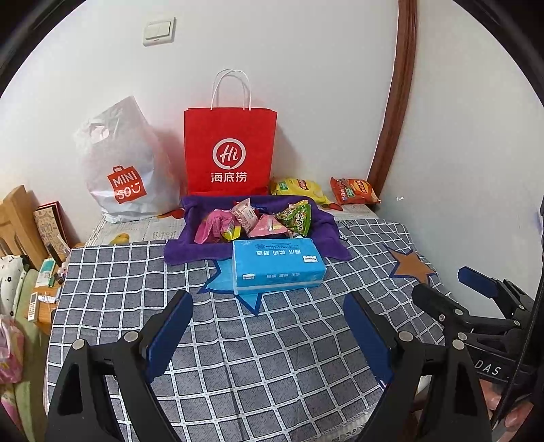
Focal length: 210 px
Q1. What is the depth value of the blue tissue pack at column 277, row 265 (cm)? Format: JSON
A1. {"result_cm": 34.3}

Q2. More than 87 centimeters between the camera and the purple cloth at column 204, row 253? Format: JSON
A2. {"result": false}

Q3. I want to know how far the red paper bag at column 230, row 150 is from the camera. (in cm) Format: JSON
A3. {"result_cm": 49.3}

